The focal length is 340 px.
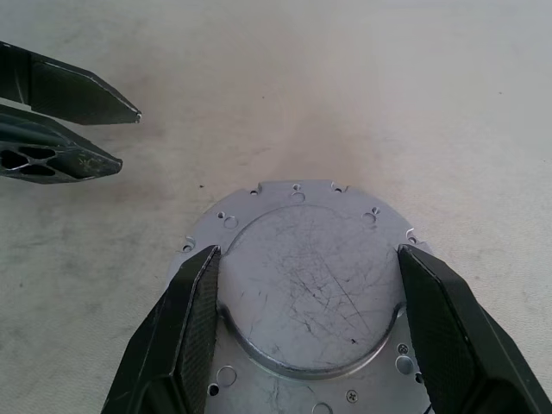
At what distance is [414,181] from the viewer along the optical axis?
0.499ft

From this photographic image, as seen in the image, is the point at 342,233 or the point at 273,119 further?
the point at 273,119

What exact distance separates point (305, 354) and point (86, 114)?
13.8 centimetres

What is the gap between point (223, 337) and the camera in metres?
0.094

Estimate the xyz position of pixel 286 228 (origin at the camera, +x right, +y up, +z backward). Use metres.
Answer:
(0.005, -0.007, -0.110)

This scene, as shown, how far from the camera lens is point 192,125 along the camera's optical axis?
171 mm

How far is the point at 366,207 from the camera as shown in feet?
0.385

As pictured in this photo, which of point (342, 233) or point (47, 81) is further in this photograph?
point (47, 81)

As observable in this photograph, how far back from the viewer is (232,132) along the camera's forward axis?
0.554 ft

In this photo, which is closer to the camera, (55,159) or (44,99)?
(55,159)

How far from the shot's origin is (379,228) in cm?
11.1

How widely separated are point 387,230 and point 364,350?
0.133 feet

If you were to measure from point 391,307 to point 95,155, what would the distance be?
0.363ft

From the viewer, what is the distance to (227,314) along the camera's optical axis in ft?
0.308

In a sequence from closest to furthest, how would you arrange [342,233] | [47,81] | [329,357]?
[329,357]
[342,233]
[47,81]

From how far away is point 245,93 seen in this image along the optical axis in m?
0.186

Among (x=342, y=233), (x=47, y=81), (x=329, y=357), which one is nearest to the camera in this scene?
(x=329, y=357)

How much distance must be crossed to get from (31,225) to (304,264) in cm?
11.6

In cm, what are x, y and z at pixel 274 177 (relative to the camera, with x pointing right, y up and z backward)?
(0.1, 1.3, -15.3)

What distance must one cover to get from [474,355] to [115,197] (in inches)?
5.41

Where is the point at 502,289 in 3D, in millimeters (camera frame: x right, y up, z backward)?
(84, -30, -123)

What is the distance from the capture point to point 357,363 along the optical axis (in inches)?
3.39

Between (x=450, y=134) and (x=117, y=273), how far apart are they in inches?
6.47
